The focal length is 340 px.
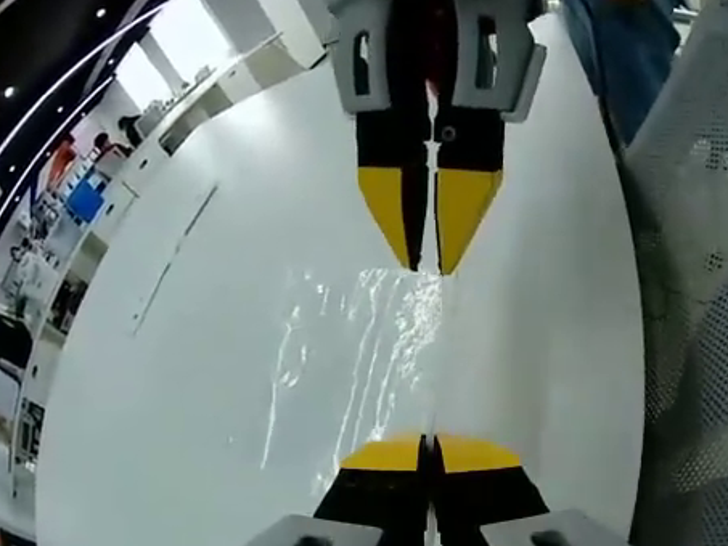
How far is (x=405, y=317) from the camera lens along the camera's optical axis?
0.23m

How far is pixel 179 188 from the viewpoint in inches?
28.08

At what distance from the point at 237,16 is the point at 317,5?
4.103ft

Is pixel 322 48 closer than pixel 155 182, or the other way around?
pixel 155 182

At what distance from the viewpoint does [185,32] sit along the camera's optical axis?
3655 mm

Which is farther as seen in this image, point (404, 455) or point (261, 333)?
point (261, 333)

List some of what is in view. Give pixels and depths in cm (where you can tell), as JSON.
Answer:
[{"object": "clear plastic zip bag", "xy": [360, 355]}, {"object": "glossy white table", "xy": [175, 419], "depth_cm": 28.6}]

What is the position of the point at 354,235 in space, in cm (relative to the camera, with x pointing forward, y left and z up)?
(30.2, 0.9, 3.3)

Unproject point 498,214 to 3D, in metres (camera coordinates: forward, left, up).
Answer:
(0.240, -0.100, 0.045)

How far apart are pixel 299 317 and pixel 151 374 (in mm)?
243

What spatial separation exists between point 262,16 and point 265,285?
439.4cm

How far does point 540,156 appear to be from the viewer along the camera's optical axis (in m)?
0.25

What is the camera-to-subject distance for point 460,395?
180mm

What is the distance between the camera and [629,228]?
0.586ft

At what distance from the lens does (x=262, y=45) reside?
3120mm

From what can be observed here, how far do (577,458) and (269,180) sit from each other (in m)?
0.47

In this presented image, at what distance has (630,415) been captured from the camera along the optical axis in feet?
0.41

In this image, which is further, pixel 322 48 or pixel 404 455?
pixel 322 48
